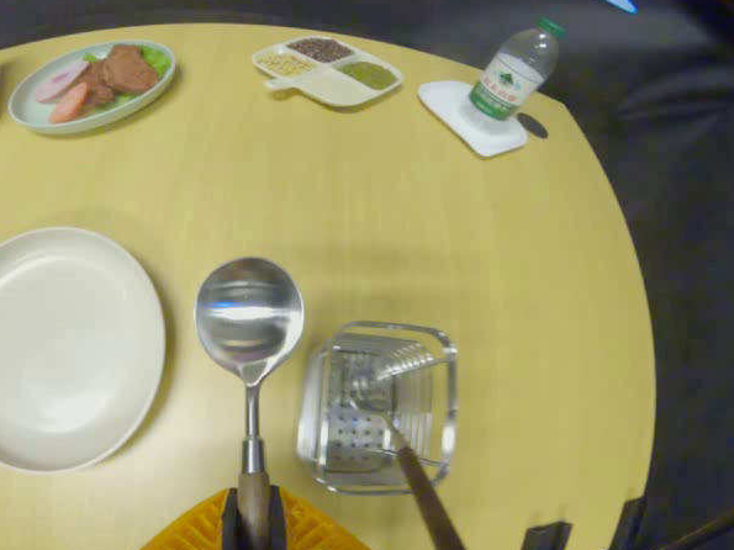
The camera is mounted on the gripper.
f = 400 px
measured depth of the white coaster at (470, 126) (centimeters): 46.8
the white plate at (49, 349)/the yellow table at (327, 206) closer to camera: white plate
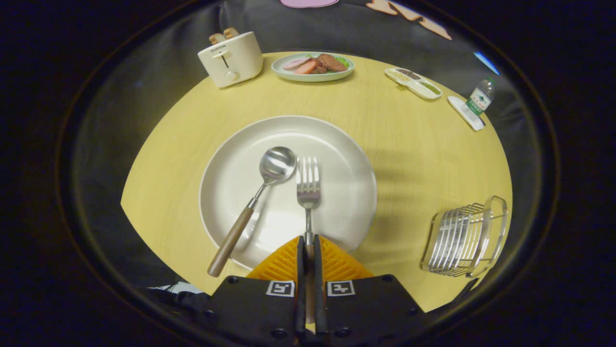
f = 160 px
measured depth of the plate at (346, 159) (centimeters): 18.5
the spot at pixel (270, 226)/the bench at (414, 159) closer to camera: spot at pixel (270, 226)
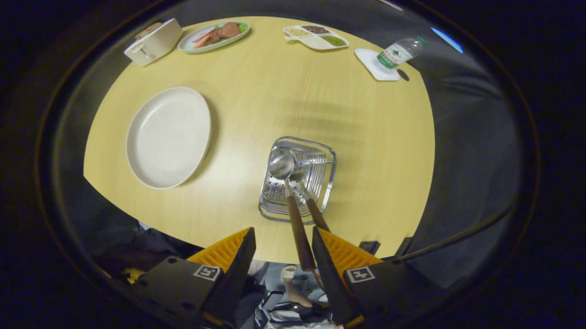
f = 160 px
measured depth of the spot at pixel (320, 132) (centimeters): 27.9
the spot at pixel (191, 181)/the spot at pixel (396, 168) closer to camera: spot at pixel (191, 181)
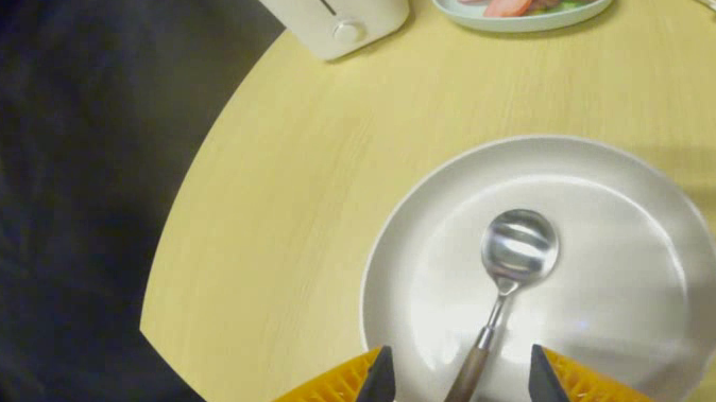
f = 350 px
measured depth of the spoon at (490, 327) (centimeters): 16.7
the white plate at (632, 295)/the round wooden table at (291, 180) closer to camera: white plate
